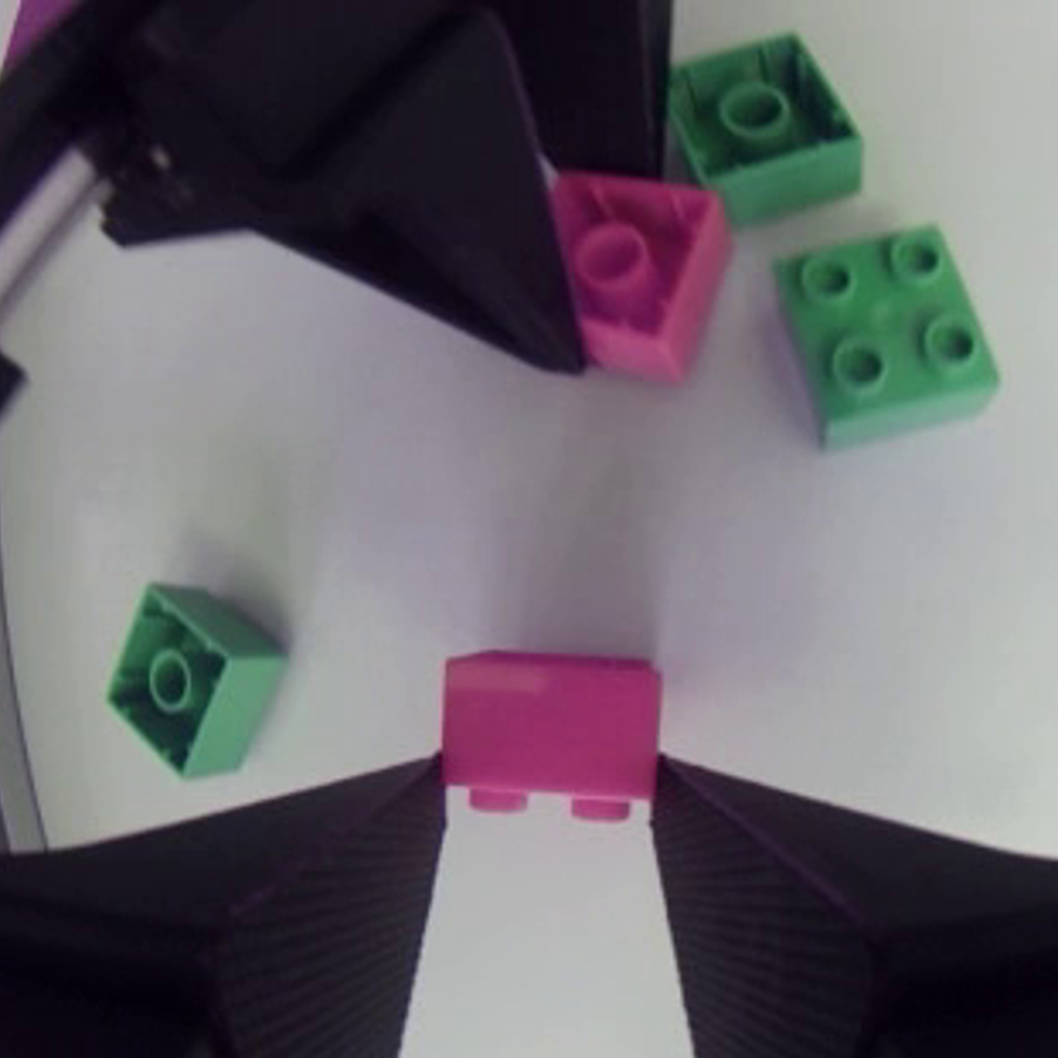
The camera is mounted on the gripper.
<question>Next: overall length of the small red brick near (549, 712). Use centimeters. Round it.</question>
<answer>3</answer>
<question>What's the range from the camera to the small red brick near (549, 712)? Use centimeters. Round it.</question>
<answer>11</answer>
<question>Any idea how wide the small red brick near (549, 712) is? Use centimeters. Round it.</question>
<answer>2</answer>
